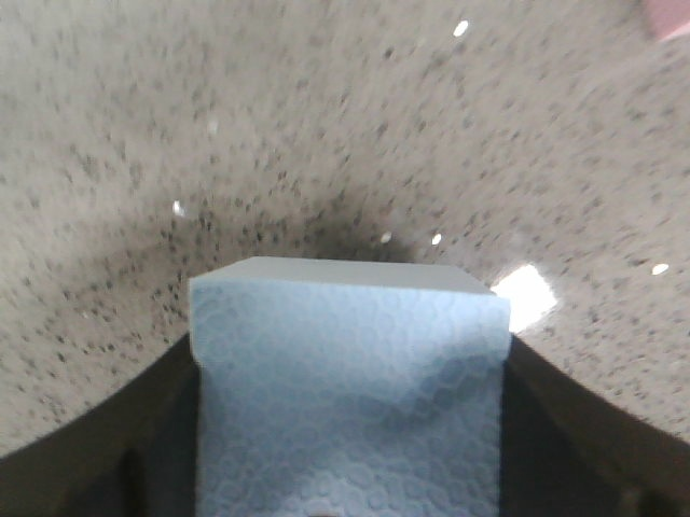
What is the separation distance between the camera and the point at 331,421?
0.313 feet

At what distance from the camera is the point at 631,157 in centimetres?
18.2

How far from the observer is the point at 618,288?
0.596 feet

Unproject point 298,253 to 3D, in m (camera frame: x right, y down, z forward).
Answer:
(-0.016, 0.007, 0.181)

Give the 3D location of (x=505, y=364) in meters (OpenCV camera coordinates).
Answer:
(0.029, 0.023, 0.096)

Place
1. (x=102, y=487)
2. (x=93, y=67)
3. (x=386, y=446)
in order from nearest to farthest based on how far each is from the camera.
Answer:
1. (x=102, y=487)
2. (x=386, y=446)
3. (x=93, y=67)

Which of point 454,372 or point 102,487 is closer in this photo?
point 102,487

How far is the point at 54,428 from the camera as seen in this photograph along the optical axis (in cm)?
18.0

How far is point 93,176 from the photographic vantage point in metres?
0.179

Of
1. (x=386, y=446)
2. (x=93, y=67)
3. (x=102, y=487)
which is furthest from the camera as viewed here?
(x=93, y=67)

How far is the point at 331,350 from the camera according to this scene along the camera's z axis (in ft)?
0.312

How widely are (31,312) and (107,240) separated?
3.5 cm

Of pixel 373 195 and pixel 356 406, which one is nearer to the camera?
pixel 356 406

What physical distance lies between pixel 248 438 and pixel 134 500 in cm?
2.7

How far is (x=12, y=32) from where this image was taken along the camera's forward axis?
0.179 m

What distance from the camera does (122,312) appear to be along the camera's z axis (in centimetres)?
18.0

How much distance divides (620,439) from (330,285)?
50 millimetres

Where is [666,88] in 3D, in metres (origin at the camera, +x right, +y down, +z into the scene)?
(0.109, -0.050, 0.182)

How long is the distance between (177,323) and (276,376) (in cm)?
9.5

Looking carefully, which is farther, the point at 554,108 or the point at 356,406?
the point at 554,108

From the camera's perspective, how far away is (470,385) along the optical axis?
0.313 ft

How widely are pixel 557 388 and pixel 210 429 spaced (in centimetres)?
6.1
